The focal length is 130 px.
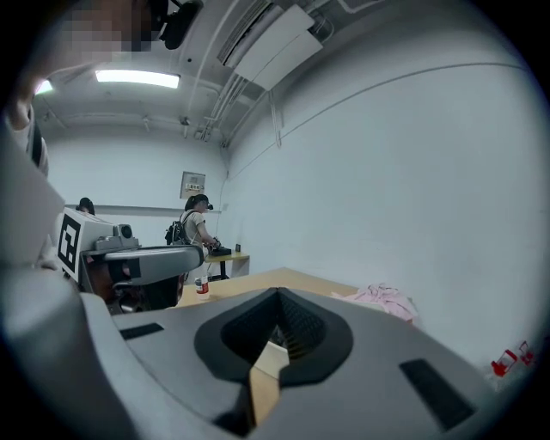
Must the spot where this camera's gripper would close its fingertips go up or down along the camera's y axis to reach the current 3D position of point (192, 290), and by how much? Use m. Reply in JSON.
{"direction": "down", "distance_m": 0.358}

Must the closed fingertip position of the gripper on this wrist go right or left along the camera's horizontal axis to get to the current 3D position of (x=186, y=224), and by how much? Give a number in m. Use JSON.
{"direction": "left", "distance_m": 1.055}

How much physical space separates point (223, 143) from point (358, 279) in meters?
3.25

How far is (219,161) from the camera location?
8.500 feet

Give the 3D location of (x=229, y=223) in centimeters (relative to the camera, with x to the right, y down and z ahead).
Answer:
(-93.3, 7.5, 245.2)

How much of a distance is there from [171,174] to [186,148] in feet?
2.10

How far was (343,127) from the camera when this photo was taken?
81.0 centimetres

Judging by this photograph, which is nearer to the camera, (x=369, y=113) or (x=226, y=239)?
(x=369, y=113)

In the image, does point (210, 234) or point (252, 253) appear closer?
point (252, 253)

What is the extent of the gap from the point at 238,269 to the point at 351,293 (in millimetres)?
1855

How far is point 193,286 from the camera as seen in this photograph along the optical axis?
673mm

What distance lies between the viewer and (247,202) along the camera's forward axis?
6.204ft

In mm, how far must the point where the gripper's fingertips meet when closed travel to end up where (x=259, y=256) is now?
1549

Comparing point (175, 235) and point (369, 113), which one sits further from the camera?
point (175, 235)

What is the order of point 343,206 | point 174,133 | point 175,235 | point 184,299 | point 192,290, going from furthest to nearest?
1. point 174,133
2. point 175,235
3. point 343,206
4. point 192,290
5. point 184,299

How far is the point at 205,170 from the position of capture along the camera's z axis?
7.940ft

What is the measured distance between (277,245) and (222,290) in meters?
0.75

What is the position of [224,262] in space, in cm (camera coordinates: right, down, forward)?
(-76.5, 62.6, 178.6)

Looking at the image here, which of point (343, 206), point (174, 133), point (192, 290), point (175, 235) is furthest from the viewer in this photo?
point (174, 133)

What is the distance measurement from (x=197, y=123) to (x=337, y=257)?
3.04m

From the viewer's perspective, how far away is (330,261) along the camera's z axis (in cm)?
87.4

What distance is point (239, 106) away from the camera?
179.2 centimetres

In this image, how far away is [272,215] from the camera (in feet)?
4.67

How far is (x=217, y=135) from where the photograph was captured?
2.32 meters

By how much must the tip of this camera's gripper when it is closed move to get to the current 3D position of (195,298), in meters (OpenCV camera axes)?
(-0.413, 0.354, 0.440)

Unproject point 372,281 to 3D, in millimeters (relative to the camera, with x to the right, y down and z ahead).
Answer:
(578, 371, 636)

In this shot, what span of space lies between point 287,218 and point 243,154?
5.232ft
